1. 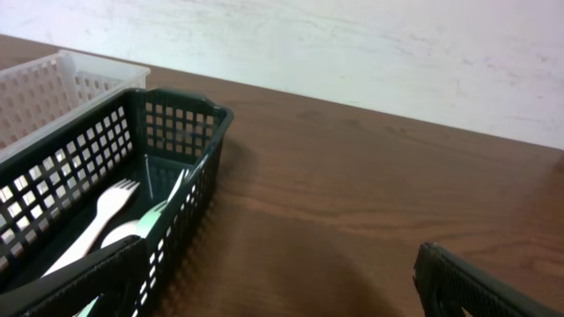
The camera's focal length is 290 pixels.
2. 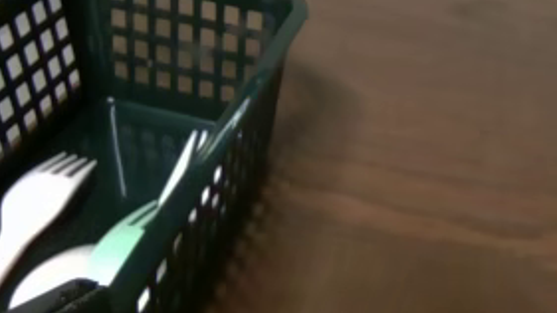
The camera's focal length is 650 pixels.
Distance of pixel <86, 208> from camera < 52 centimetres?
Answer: Yes
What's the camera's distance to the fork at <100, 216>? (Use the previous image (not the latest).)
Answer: 27 centimetres
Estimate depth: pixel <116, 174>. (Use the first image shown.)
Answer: 31 centimetres
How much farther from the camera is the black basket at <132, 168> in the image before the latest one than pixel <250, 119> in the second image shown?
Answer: 5 centimetres
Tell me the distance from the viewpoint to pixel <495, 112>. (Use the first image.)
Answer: 57 centimetres
